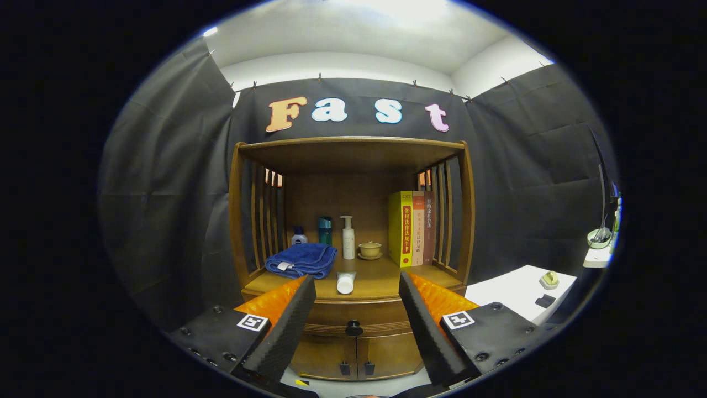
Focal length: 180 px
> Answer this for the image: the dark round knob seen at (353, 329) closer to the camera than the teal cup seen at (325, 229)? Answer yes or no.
Yes.
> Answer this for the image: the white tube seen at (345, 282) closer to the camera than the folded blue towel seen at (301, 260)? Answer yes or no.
Yes.
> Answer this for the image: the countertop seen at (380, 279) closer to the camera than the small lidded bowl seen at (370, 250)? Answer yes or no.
Yes.
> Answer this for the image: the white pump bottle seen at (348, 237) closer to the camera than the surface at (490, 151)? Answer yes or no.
Yes.
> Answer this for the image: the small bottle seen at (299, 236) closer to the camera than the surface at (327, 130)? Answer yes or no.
Yes.
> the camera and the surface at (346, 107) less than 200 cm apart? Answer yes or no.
Yes.
